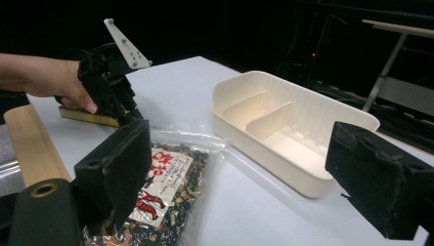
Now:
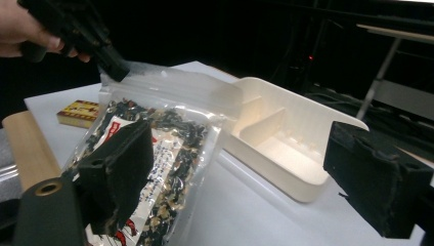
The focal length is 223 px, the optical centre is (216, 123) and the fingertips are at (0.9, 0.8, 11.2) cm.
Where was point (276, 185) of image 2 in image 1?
[284, 180]
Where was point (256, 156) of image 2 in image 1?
[263, 150]
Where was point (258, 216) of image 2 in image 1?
[266, 213]
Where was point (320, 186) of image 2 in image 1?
[329, 180]
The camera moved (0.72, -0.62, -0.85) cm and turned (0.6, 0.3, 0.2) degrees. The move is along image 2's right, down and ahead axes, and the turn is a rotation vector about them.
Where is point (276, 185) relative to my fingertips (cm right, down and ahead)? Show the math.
Match in image 1: (284, 180)
Lens distortion: small
Corrected for the turn = (284, 180) rotated by (-0.6, -0.3, -0.2) degrees = (283, 182)
Shift in x = 283 - 276 = 7 px, too small to triangulate
Depth by eye ~ 33.2 cm
Right of the camera ~ 9.1 cm
Down from the camera ~ 9.2 cm
From the fingertips = (right, down, depth) - fingertips = (9.1, 9.2, 33.2) - (0.9, 0.8, 11.2) = (8.2, 8.4, 22.0) cm
Between the fingers? no
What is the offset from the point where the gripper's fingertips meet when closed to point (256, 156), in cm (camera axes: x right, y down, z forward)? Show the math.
Match in image 1: (263, 150)
Lens distortion: small
Corrected for the turn = (263, 150) rotated by (-0.6, -0.3, -0.2) degrees = (262, 152)
Shift in x = 262 - 256 = 6 px, too small to triangulate
Depth by eye ~ 33.7 cm
Right of the camera = (x - centre x) * depth / focal length = (256 - 216) * 33.7 / 223 = 6.0 cm
Down from the camera = (y - centre y) * depth / focal length = (156 - 123) * 33.7 / 223 = 5.0 cm
From the fingertips = (right, down, depth) - fingertips = (6.0, 5.0, 33.7) - (0.9, 0.8, 11.2) = (5.1, 4.2, 22.5) cm
Between the fingers? no
